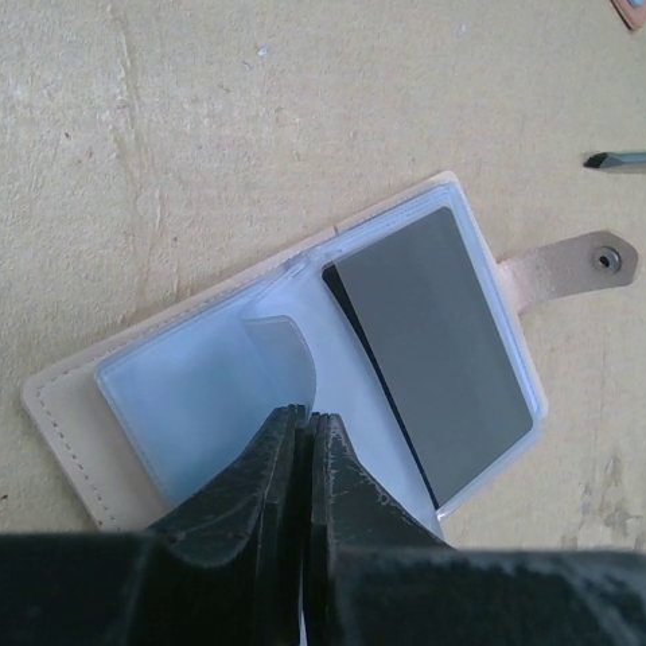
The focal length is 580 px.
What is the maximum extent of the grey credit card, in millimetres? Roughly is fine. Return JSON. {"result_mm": 86}
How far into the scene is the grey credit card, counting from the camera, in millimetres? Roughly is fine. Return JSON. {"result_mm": 185}
